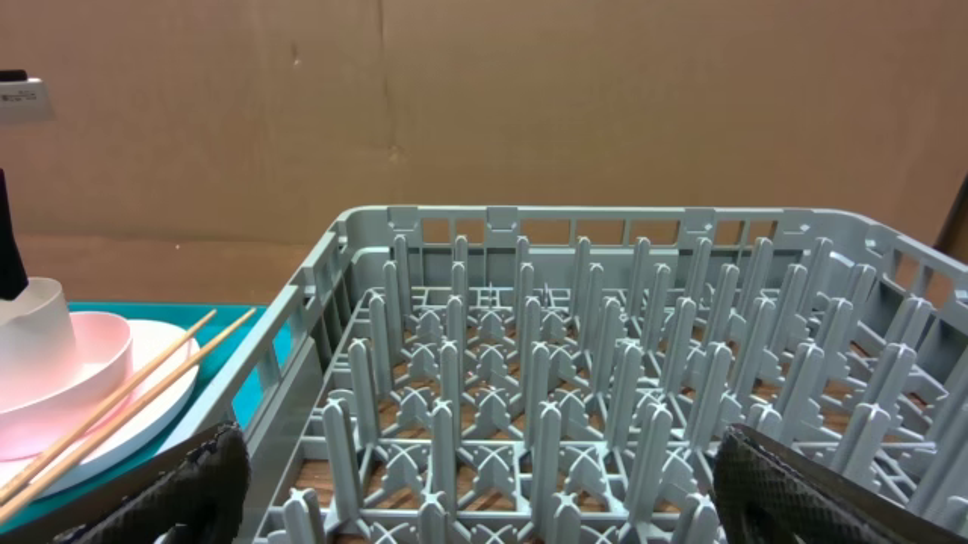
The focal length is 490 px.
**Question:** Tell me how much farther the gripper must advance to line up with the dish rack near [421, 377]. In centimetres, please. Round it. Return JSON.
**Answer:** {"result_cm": 24}

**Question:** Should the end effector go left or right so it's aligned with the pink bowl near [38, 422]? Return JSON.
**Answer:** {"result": "left"}

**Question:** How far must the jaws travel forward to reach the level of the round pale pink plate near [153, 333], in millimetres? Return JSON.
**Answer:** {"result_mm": 272}

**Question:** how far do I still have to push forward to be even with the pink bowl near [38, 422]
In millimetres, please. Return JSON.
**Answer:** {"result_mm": 152}

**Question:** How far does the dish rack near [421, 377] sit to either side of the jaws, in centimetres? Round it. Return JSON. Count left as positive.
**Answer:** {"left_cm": 5}

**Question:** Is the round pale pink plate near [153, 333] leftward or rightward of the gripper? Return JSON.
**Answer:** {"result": "left"}

